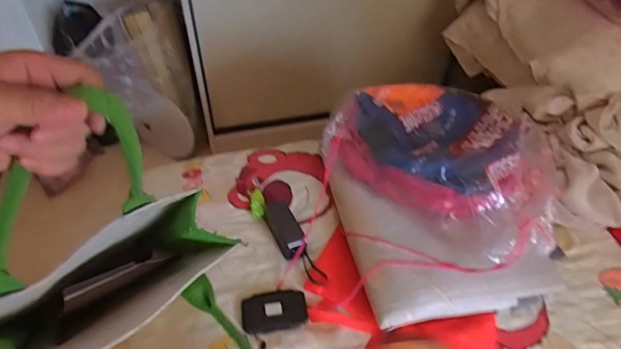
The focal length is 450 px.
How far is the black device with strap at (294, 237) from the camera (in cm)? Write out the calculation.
Edge pixels: (283, 201), (325, 280)
Real size ≈ 18.8 cm
Size in the image = √((325 − 283)² + (280 − 201)²) = 89 px
Depth = focal length × real size / size in the image = 450 × 18.8 / 89 = 95.1 cm
